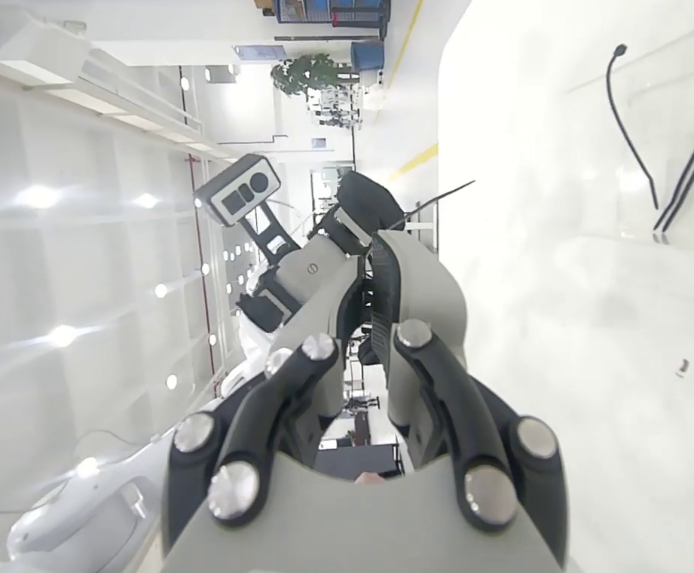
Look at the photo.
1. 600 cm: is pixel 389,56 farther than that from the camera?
no
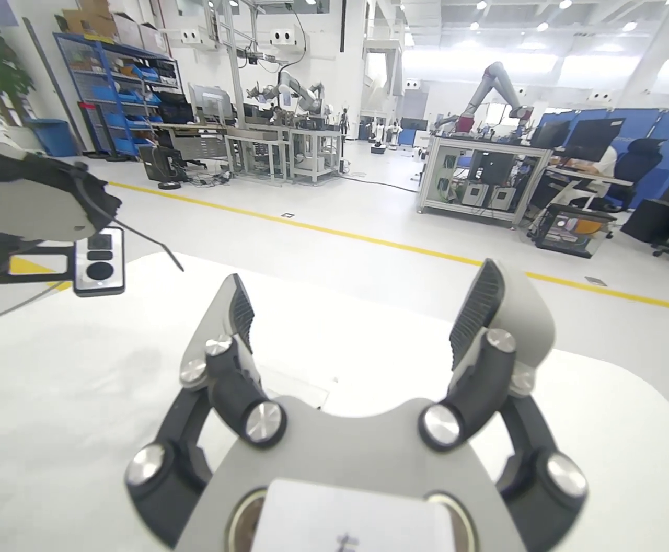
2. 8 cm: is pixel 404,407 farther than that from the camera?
no
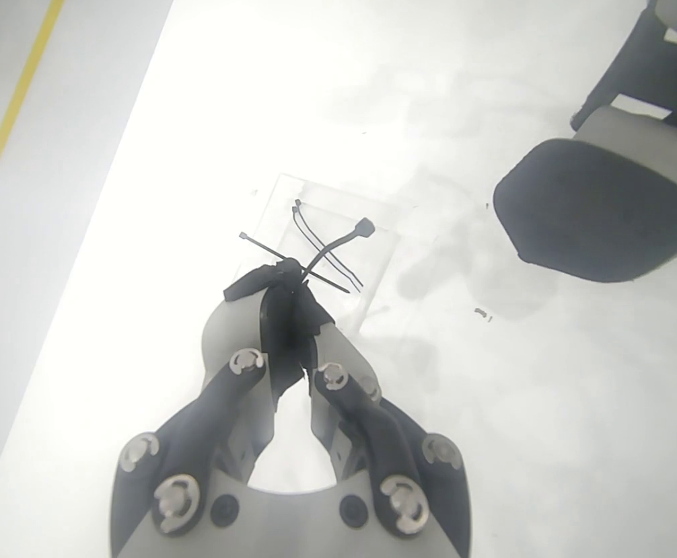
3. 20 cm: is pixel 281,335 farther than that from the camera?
no
